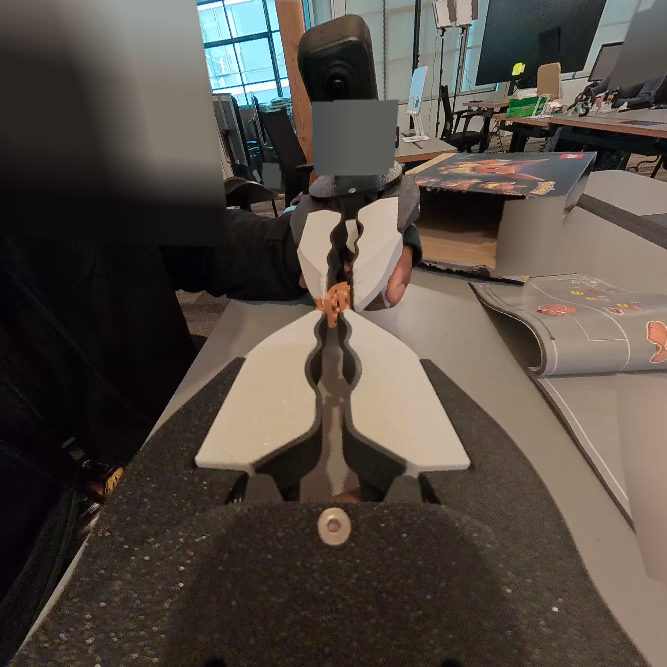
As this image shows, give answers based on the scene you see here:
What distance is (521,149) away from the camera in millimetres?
3111

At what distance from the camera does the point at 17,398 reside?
176 mm

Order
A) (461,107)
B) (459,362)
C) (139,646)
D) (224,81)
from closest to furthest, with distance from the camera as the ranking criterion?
(139,646)
(459,362)
(461,107)
(224,81)

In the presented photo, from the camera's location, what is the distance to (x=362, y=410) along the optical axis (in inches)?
3.03

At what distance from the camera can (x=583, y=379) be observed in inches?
8.57

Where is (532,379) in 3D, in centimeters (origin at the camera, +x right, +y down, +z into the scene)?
(16.4, 3.8, 23.0)

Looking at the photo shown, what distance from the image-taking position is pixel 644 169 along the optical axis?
2.525m

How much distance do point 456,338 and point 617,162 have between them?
3358 mm

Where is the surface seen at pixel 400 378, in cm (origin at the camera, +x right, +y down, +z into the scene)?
(2.1, 1.4, 8.8)

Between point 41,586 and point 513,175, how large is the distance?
65.7 centimetres

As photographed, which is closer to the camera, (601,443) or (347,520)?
(347,520)

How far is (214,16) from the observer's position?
4.202 metres

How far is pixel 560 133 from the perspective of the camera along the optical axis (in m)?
2.351

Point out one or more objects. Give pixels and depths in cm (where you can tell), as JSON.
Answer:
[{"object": "open instruction booklet", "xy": [595, 324], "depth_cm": 21.4}, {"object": "printed cardboard box", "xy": [505, 202]}]

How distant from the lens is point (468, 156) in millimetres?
546

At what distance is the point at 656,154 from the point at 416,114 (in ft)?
4.649

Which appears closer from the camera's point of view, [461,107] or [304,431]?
[304,431]

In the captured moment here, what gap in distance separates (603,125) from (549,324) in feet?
8.570
